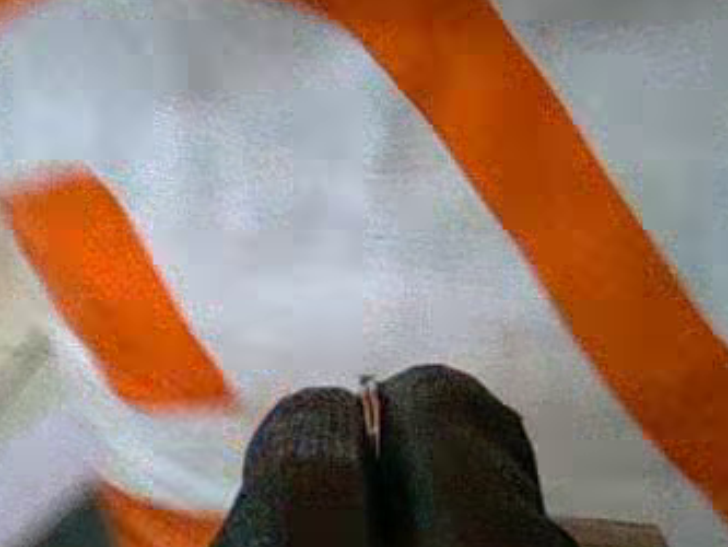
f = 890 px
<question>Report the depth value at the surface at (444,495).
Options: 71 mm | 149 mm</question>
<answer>71 mm</answer>
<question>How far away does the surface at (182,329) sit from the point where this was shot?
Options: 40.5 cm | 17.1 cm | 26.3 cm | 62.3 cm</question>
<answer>17.1 cm</answer>
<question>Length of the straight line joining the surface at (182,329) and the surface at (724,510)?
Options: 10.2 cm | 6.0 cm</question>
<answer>10.2 cm</answer>
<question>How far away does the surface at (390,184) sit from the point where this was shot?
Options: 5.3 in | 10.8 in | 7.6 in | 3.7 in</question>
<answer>5.3 in</answer>
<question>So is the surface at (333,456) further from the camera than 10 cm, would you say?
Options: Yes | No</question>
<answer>No</answer>
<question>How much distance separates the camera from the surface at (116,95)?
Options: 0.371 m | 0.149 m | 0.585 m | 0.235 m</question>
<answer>0.149 m</answer>
